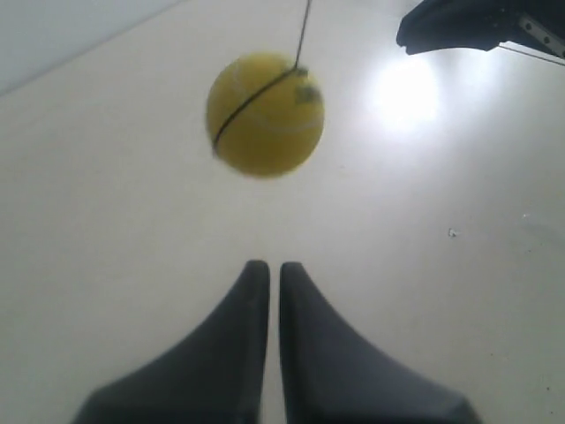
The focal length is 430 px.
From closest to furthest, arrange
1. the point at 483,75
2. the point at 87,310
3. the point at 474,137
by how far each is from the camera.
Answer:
the point at 87,310, the point at 474,137, the point at 483,75

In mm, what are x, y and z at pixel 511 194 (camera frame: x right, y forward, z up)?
(246, 467, -2)

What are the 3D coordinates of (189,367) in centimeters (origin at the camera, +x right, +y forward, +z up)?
(-1.4, 6.5, -2.6)

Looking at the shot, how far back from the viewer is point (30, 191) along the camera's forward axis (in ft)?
1.27

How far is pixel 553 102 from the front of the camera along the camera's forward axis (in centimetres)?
63.4

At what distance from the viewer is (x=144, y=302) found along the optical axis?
31.9 cm

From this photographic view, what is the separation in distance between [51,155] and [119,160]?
0.06 m

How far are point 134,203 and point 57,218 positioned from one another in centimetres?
6.2

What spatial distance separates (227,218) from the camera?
0.39m

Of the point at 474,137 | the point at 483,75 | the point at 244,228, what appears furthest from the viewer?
the point at 483,75

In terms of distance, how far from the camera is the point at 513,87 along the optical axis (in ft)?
2.15

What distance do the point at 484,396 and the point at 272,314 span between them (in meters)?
0.27

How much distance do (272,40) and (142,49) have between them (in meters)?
0.20

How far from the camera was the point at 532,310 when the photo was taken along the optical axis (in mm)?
362

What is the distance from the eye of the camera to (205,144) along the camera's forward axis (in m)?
0.47

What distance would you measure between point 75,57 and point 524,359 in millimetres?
594

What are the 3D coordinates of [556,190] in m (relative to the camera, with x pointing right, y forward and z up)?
(0.304, 0.483, 0.002)

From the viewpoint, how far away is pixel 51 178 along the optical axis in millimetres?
403

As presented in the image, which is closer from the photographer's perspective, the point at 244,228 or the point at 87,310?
the point at 87,310

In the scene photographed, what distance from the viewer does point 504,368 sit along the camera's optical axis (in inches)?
12.61

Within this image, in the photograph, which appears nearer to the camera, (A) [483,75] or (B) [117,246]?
(B) [117,246]

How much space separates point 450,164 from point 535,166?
0.11m

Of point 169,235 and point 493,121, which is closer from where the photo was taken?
point 169,235
